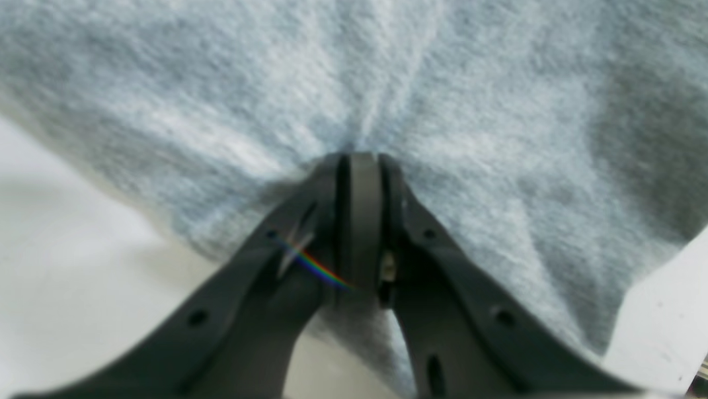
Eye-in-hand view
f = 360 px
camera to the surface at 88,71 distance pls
It's 98 mm away.
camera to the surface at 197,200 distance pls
It's 107 mm away.
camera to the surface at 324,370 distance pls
It's 116 mm away.
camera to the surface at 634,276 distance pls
It's 132 mm away.
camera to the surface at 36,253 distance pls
It's 96 mm away.
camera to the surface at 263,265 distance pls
It's 73 mm away.
